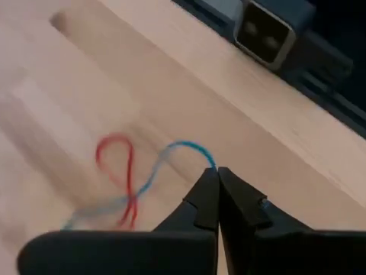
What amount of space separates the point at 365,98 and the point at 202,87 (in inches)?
5.19

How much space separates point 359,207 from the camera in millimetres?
168

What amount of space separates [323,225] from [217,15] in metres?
0.196

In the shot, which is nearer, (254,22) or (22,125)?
(254,22)

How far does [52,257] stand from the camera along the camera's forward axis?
36 mm

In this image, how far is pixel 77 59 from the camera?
0.739 feet

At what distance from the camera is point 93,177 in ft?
0.630

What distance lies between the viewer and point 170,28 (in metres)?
0.227

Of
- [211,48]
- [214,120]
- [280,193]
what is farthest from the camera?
[211,48]

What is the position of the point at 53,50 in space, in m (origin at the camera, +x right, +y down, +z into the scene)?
(-0.117, -0.079, 0.230)

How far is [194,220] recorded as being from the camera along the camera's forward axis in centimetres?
6.2

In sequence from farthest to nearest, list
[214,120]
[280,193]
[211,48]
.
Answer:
[211,48] → [214,120] → [280,193]

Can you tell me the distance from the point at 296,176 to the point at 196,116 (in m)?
0.089

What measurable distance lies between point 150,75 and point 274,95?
0.106 meters

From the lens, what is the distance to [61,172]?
195 millimetres

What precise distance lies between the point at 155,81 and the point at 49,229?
13.9cm

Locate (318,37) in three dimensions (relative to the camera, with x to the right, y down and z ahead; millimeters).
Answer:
(93, -68, 164)

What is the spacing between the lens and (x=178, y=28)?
0.226 metres

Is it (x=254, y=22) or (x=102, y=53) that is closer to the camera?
(x=254, y=22)

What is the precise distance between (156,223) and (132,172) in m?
0.042

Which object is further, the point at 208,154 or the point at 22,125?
the point at 22,125

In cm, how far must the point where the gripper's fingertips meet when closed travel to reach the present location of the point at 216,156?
8.0

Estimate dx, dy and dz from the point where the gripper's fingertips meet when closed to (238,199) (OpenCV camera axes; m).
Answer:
(0.001, -0.001, -0.035)

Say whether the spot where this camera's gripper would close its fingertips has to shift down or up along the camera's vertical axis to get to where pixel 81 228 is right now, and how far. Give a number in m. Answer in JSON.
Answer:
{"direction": "down", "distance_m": 0.046}

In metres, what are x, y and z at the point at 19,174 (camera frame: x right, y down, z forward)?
(-0.127, 0.029, 0.198)

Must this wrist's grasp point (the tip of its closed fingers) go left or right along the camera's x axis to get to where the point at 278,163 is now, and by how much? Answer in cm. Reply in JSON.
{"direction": "right", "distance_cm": 5.6}

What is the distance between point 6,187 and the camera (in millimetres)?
196
